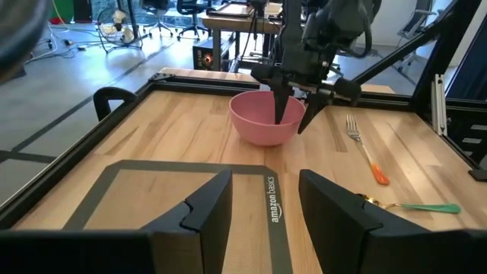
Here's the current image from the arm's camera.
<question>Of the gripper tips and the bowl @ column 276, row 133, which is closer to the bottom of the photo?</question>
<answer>the gripper tips</answer>
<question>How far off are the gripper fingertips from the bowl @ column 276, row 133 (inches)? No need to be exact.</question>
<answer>14 inches</answer>
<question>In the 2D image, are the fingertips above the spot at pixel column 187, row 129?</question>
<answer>no</answer>
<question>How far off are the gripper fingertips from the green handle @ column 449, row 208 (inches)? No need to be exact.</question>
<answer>17 inches</answer>
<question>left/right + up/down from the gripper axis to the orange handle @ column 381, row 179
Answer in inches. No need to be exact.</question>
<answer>9 inches right, then 6 inches down</answer>
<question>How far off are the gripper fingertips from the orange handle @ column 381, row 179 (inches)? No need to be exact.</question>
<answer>16 inches</answer>
